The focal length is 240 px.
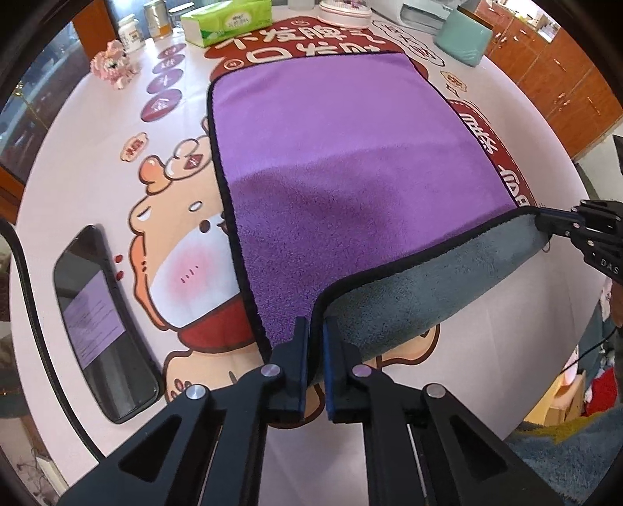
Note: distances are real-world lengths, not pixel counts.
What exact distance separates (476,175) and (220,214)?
0.818ft

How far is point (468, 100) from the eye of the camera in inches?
9.65

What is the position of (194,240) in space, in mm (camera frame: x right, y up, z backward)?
(-83, 17, -158)

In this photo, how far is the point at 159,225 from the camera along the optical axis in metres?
0.159

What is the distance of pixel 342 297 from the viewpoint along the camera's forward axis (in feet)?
0.452

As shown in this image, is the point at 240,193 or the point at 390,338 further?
the point at 240,193

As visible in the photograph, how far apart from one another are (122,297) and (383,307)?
0.622 feet

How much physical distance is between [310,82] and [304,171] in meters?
0.128

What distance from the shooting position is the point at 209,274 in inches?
6.04

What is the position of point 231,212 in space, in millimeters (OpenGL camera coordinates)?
(-56, 37, -162)

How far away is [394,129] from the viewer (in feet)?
0.642

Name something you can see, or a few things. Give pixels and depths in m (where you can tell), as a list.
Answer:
- black phone (102, 323)
- purple towel (343, 164): 0.178 m
- grey underside (421, 296): 0.143 m

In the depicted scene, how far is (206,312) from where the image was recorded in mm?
147

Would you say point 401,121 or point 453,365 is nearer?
point 453,365

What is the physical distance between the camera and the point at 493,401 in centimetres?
14.2

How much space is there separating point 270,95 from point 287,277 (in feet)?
0.601

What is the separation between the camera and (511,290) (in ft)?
0.557

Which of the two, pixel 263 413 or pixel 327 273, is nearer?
pixel 263 413
